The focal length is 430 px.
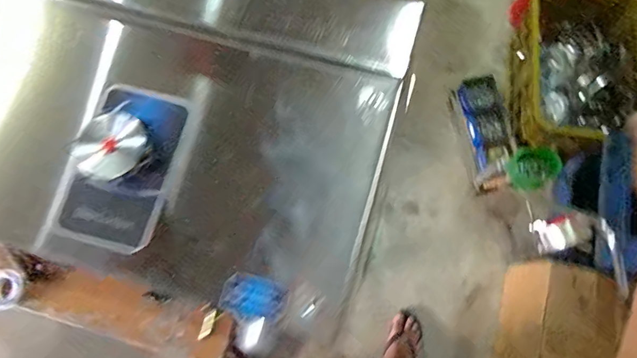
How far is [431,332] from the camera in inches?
54.97

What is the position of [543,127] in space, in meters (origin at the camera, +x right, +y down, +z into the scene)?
(0.747, -0.168, 1.325)

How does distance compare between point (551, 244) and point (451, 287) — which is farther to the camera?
point (451, 287)

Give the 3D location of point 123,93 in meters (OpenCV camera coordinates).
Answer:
(-0.150, -0.068, 0.351)

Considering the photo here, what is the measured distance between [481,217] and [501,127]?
320 millimetres

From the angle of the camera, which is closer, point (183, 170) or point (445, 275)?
point (183, 170)

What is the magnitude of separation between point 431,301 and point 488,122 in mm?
639

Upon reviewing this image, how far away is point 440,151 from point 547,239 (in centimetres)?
58.0

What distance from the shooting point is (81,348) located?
1.729 m

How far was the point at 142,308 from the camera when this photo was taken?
2.563 ft

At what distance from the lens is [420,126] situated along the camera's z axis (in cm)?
167.1

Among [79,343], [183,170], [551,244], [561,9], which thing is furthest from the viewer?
[79,343]

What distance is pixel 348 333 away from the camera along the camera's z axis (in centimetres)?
142.4

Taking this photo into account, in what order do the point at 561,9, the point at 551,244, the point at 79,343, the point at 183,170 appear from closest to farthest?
1. the point at 183,170
2. the point at 551,244
3. the point at 561,9
4. the point at 79,343

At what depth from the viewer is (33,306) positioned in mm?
792

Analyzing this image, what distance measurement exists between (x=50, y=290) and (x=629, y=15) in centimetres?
166.9

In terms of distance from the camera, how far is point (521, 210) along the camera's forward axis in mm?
1484

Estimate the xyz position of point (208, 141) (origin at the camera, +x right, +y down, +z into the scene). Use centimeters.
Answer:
(-8.2, -2.9, 33.8)

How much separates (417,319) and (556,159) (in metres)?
0.668

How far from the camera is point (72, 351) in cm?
172.0

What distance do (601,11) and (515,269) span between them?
0.900 m

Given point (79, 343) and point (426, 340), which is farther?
point (79, 343)

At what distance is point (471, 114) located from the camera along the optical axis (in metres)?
1.467
